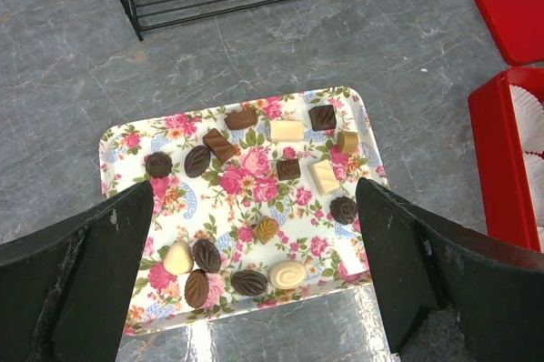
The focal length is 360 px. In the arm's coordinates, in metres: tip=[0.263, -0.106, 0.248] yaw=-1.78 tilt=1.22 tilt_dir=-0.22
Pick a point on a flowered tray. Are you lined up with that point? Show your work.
Flowered tray: at (215, 206)
Going straight down, the gripper lands at: (251, 239)
Error right in the picture ≈ -0.038 m
Error up in the picture ≈ 0.033 m
Picture right, in the arm's axes = (cos(yaw), sin(yaw)) = (cos(-1.78), sin(-1.78)) = (-0.208, -0.978)
Picture up, in the arm's axes = (-sin(yaw), cos(yaw)) = (0.978, -0.208)
Move = error right × picture right + error up × picture up = -0.038 × (-0.208, -0.978) + 0.033 × (0.978, -0.208) = (0.040, 0.030) m
New position = tip + move = (0.263, -0.106) + (0.040, 0.030) = (0.303, -0.076) m
Distance to move = √(0.040² + 0.030²) = 0.050 m
Lined up (within 0.02 m)? 0.050 ≥ 0.02, so no
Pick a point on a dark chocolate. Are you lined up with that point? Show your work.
Dark chocolate: at (322, 115)
Going straight down, the gripper lands at: (251, 239)
Error right in the picture ≈ 0.079 m
Error up in the picture ≈ 0.132 m
Picture right, in the arm's axes = (cos(yaw), sin(yaw)) = (cos(-1.78), sin(-1.78)) = (-0.208, -0.978)
Picture up, in the arm's axes = (-sin(yaw), cos(yaw)) = (0.978, -0.208)
Move = error right × picture right + error up × picture up = 0.079 × (-0.208, -0.978) + 0.132 × (0.978, -0.208) = (0.113, -0.105) m
New position = tip + move = (0.263, -0.106) + (0.113, -0.105) = (0.376, -0.211) m
Distance to move = √(0.113² + (-0.105)²) = 0.154 m
Lined up (within 0.02 m)? 0.154 ≥ 0.02, so no
